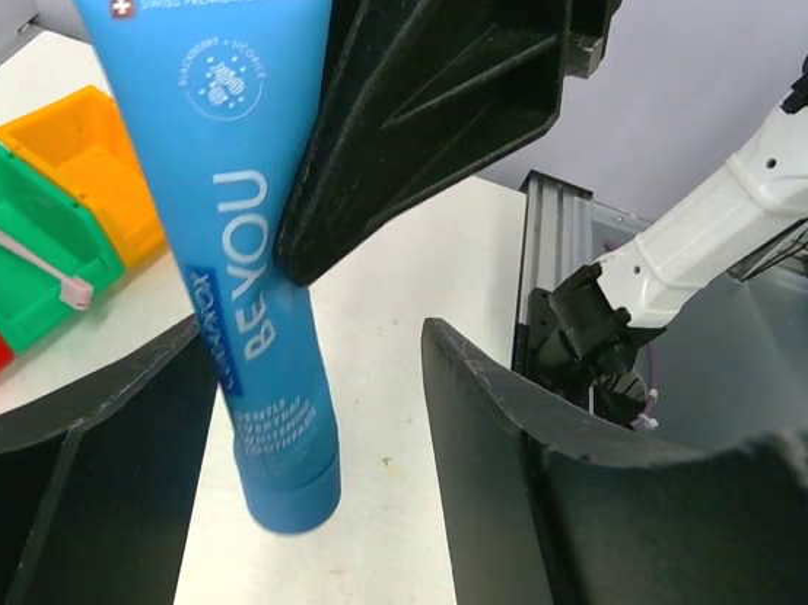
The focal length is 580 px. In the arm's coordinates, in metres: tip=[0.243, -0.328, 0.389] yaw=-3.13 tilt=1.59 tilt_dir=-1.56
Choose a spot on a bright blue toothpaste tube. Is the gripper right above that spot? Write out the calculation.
Bright blue toothpaste tube: at (206, 28)
Where the gripper would land: (319, 327)
Offset right in the picture ~ -0.032 m
Offset up in the picture ~ 0.009 m
Picture right, in the arm's axes = (cos(yaw), sin(yaw)) = (cos(-3.13), sin(-3.13)) = (-1.000, -0.012)
Picture up, in the arm's axes = (-sin(yaw), cos(yaw)) = (0.012, -1.000)
Move = offset right * picture right + offset up * picture up = -0.032 * (-1.000, -0.012) + 0.009 * (0.012, -1.000) = (0.032, -0.009) m
Goal = tip + move = (0.243, -0.328) + (0.032, -0.009) = (0.275, -0.337) m
Length of the move = sqrt(0.032**2 + (-0.009)**2) = 0.033 m
Lined up (within 0.02 m)? 0.033 >= 0.02, so no
